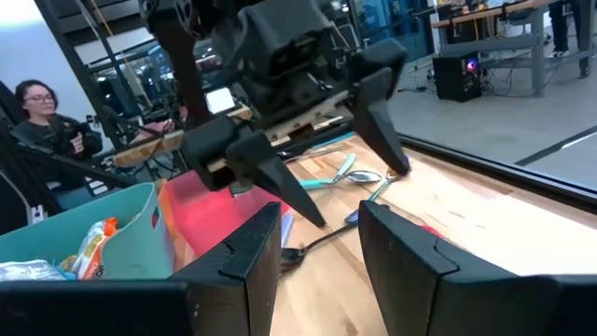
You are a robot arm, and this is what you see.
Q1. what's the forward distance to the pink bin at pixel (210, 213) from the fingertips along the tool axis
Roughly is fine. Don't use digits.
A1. Thirty centimetres.

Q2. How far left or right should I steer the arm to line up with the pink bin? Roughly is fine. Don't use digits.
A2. Fourteen centimetres left.

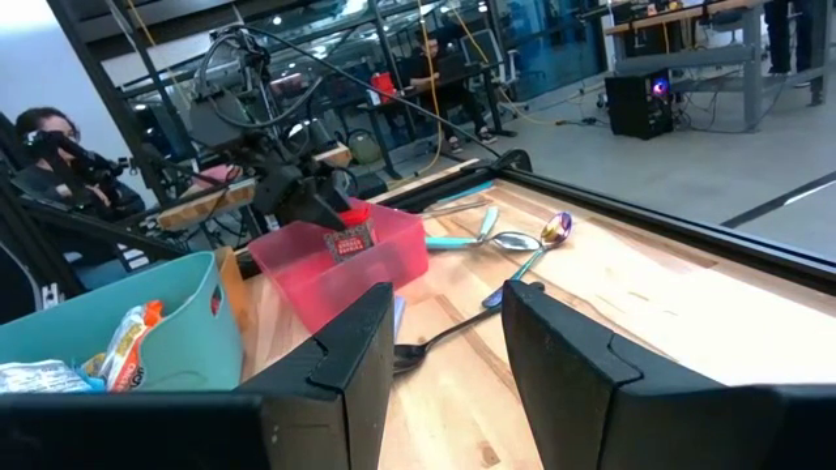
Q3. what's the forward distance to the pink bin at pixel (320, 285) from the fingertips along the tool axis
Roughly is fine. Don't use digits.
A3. Thirty-one centimetres.

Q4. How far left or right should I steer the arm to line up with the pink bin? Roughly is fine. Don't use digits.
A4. Eleven centimetres left.

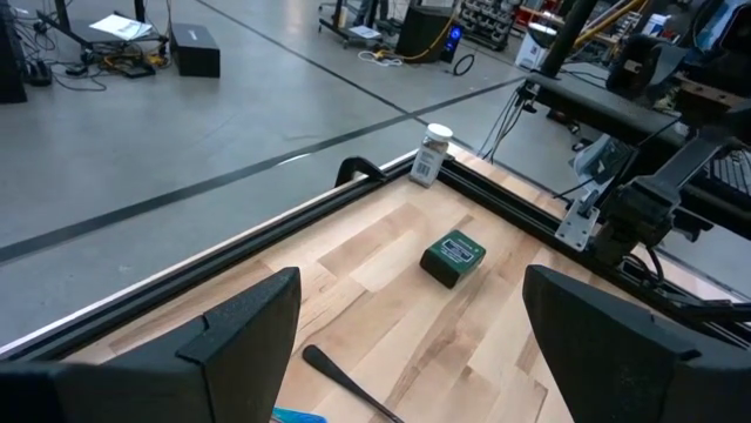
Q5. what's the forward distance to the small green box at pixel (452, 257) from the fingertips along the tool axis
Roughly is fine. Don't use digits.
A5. Thirty-seven centimetres.

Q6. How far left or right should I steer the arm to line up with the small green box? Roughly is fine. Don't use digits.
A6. Nine centimetres right.

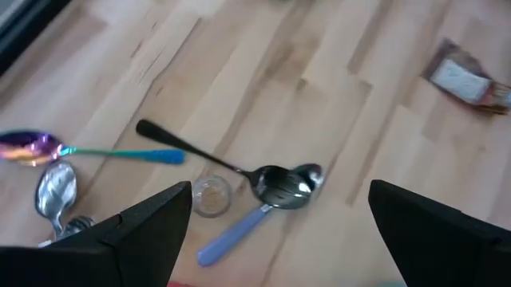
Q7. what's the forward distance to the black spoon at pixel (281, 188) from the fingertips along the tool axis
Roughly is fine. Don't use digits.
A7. Fifteen centimetres.

